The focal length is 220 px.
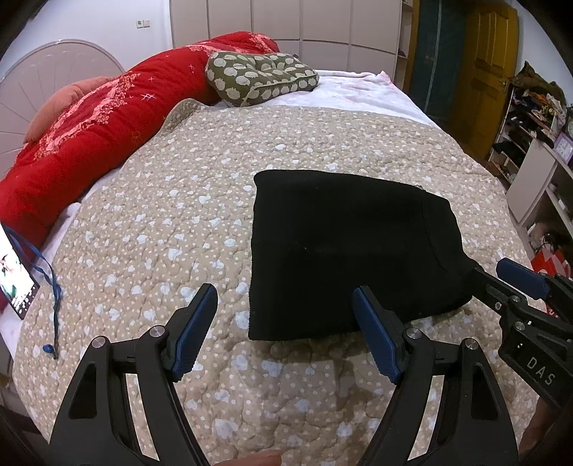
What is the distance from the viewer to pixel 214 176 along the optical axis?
31.2 centimetres

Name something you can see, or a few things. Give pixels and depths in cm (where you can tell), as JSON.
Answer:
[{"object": "beige dotted quilt", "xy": [150, 222], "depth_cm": 24.4}, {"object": "red duvet", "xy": [82, 136]}, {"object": "black pants", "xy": [351, 244], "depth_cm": 16.8}, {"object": "yellow door", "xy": [491, 65]}, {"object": "green patterned cushion", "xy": [261, 77], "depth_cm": 51.5}]

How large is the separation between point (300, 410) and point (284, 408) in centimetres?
1.2

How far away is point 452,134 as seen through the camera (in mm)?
2126

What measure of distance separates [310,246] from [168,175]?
0.931ft

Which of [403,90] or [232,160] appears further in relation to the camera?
[403,90]

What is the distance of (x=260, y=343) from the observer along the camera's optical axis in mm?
160

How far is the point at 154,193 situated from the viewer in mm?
289

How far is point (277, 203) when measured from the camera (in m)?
0.18

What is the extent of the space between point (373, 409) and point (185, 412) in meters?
0.15

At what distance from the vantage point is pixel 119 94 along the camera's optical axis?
1.159ft

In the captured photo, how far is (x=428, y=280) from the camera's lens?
0.16 m

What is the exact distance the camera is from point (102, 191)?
0.954 ft

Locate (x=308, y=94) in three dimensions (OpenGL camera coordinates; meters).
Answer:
(0.087, 0.483, -0.646)

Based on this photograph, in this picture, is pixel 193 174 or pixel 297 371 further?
pixel 193 174

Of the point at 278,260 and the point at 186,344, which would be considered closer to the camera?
the point at 186,344

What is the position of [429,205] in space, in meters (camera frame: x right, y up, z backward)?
(0.152, 0.031, -0.193)

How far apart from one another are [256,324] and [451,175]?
16.59 inches
